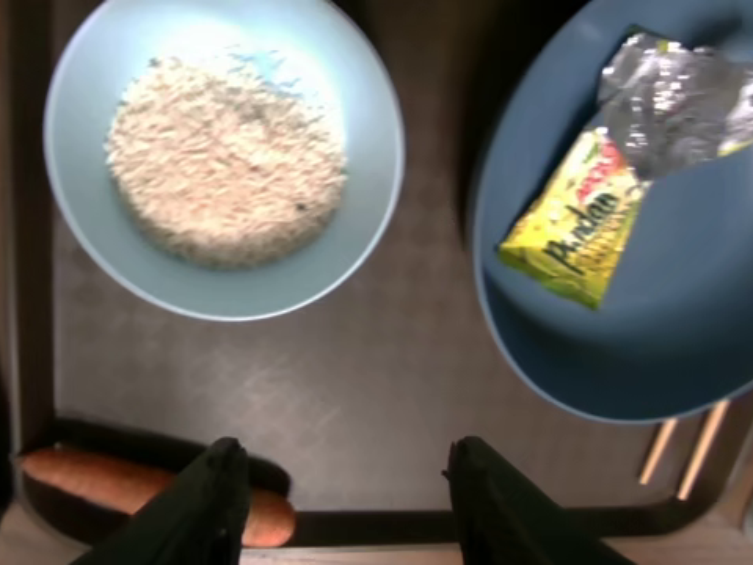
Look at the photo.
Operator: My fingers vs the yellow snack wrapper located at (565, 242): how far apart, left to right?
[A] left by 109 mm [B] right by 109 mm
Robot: B
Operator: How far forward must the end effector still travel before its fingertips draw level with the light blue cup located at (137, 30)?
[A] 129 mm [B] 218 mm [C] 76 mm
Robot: A
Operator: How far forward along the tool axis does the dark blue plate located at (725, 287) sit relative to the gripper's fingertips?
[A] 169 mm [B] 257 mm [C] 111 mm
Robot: A
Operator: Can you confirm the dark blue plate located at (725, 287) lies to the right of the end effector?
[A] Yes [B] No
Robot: A
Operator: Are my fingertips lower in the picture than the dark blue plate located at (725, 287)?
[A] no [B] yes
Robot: B
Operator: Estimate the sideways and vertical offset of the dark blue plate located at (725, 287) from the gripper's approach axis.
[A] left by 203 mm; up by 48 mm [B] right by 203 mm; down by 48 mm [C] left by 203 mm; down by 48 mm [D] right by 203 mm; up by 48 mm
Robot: B
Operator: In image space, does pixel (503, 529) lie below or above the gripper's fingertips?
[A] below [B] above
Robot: A
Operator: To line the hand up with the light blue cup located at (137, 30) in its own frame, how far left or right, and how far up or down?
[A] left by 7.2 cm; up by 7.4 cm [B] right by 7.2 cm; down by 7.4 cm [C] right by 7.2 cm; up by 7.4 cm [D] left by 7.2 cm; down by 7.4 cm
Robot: A
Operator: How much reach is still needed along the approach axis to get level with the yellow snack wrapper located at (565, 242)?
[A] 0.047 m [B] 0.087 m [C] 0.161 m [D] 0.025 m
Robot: C
